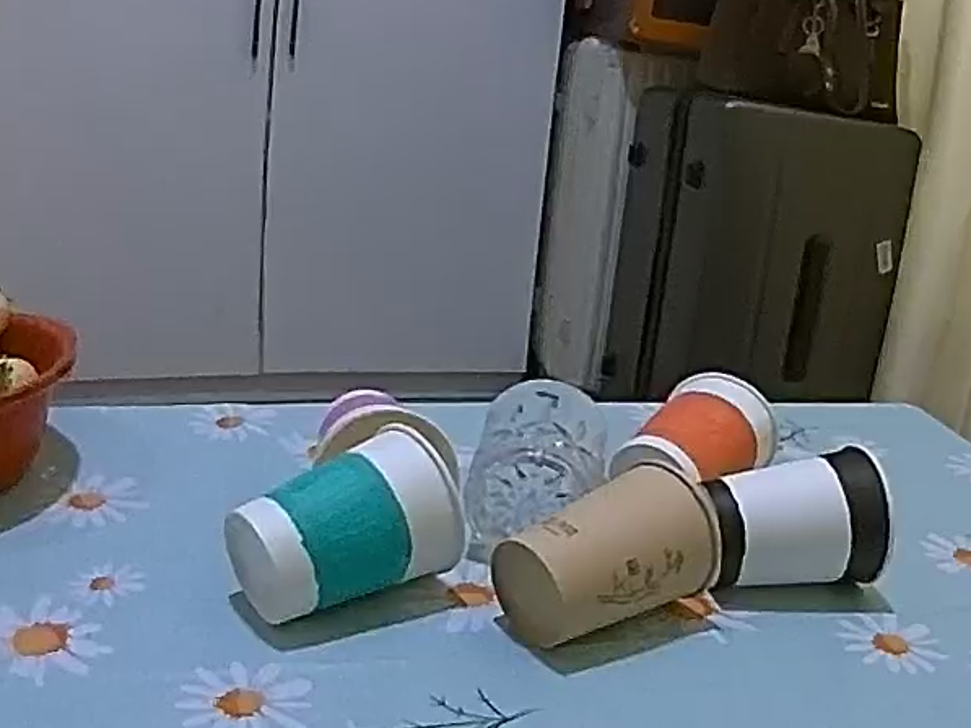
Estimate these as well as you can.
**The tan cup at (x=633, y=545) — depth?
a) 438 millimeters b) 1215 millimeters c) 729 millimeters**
a

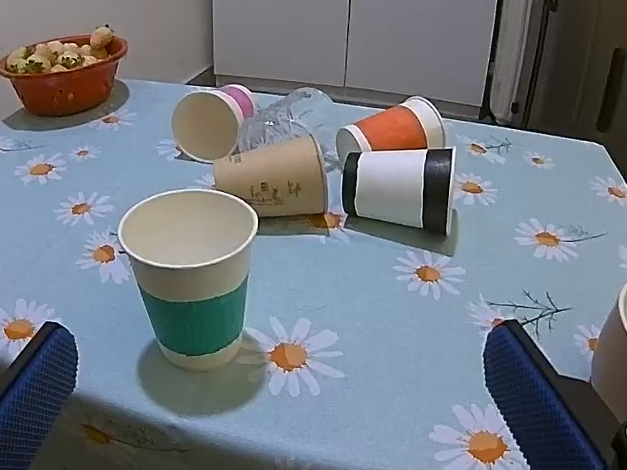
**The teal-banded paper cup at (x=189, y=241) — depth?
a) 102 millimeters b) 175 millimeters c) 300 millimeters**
c

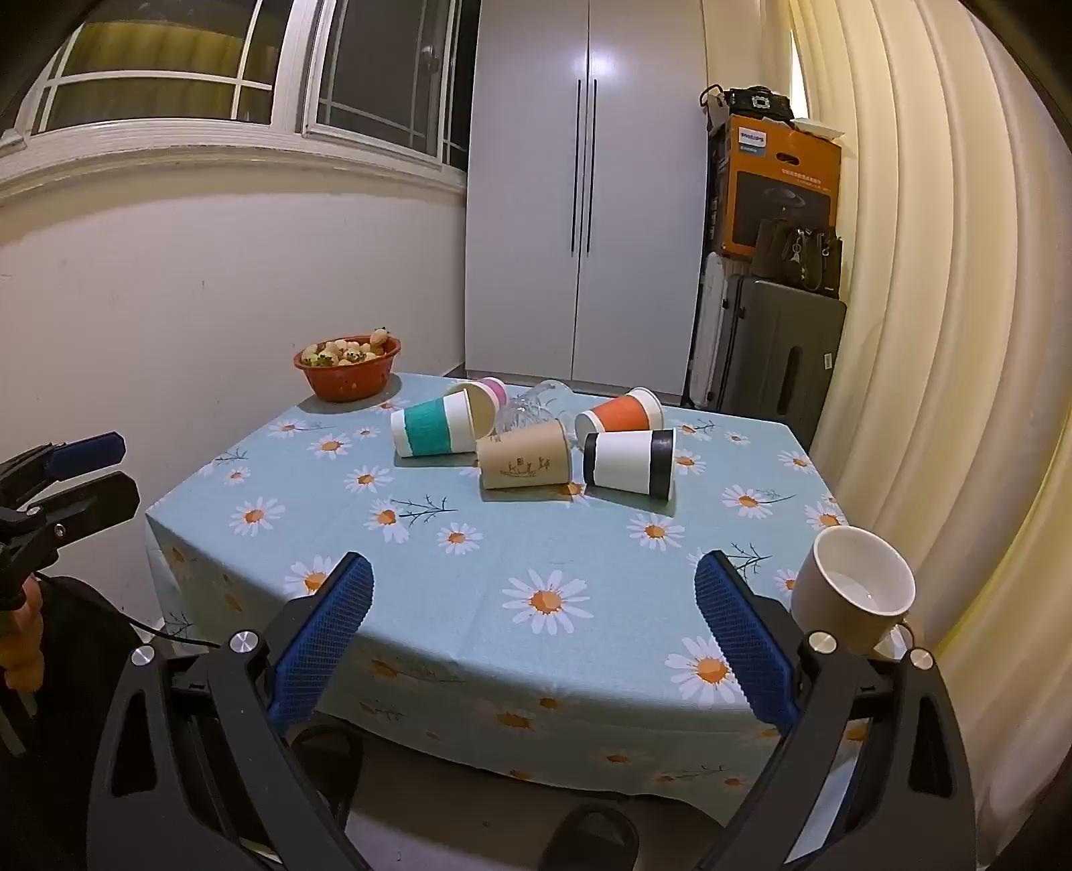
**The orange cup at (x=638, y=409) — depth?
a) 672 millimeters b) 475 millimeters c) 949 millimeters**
b

